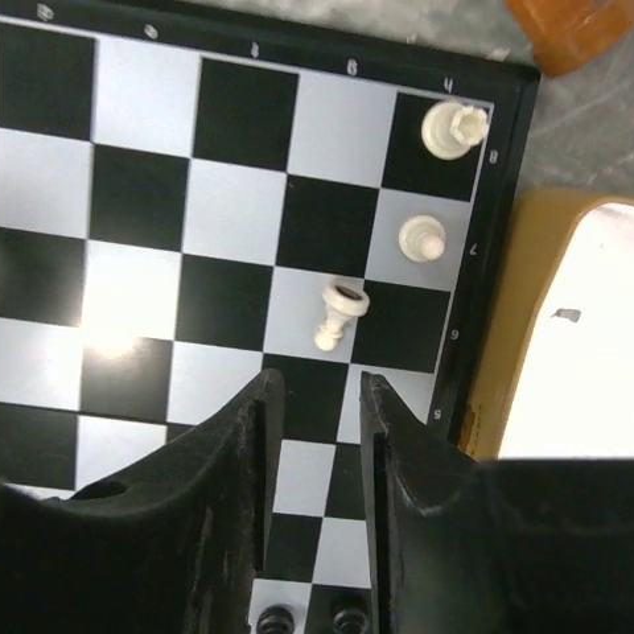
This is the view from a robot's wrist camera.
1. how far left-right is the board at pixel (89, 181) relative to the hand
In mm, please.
Should be 78 mm to the left.
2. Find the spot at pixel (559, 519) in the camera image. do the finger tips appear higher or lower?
The finger tips are higher in the camera image.
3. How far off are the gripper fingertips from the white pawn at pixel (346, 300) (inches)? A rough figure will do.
2 in.
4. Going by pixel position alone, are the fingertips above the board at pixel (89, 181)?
No.
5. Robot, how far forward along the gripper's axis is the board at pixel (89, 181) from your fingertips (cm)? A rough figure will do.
Approximately 7 cm.
